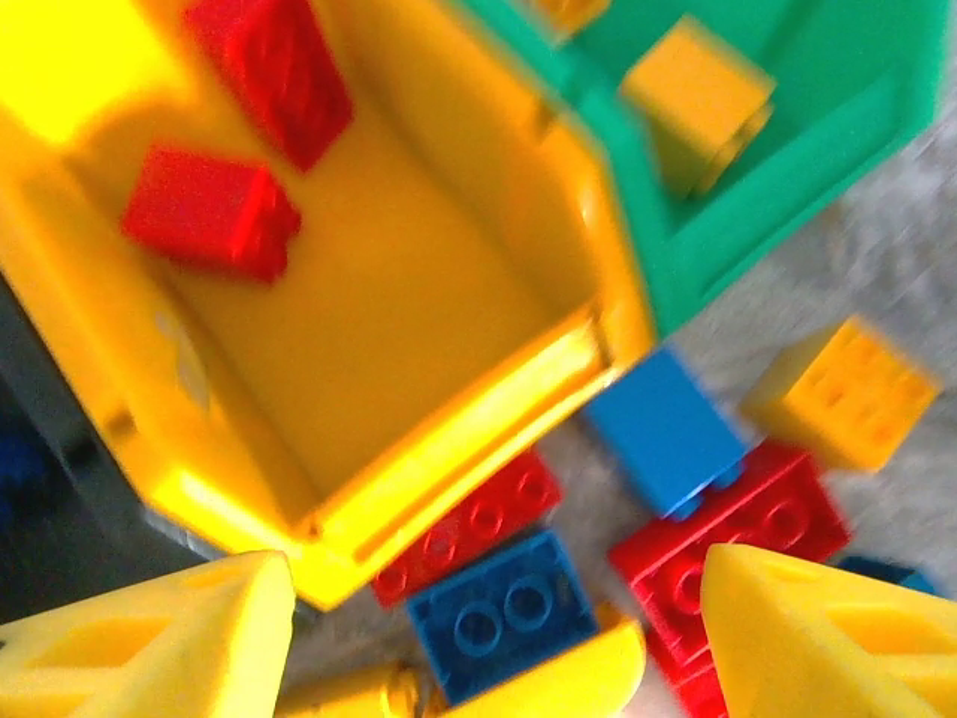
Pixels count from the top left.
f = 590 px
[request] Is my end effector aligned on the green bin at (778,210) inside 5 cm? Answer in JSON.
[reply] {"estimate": false}
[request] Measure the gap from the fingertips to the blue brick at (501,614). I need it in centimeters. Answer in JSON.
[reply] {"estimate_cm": 8.6}
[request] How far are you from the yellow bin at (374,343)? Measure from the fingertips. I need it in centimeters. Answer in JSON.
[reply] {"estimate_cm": 12.3}
